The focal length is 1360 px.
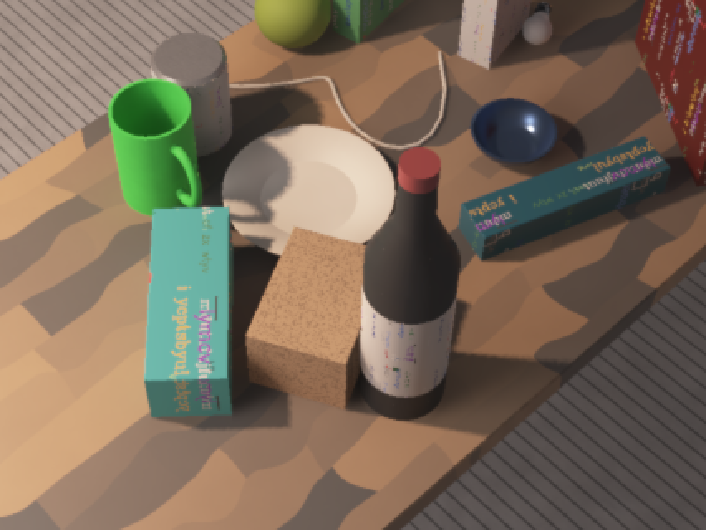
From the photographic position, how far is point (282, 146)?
136.7 cm

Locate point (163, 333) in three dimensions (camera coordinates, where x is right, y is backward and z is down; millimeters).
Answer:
(-163, -1173, 59)

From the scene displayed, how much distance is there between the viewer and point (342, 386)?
1173mm

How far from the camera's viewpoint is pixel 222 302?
1193 millimetres

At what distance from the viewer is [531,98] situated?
4.681 feet

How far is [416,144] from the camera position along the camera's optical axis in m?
1.38

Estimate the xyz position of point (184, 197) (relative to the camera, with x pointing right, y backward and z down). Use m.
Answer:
(-0.161, -1.301, -0.064)

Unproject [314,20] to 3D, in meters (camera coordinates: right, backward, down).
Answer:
(-0.041, -1.418, -0.256)

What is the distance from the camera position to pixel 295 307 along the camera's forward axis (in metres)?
1.18

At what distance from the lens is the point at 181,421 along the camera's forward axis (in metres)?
1.19

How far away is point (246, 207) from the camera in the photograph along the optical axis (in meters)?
1.32

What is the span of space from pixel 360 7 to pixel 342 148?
0.17 meters

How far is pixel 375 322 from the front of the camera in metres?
1.09
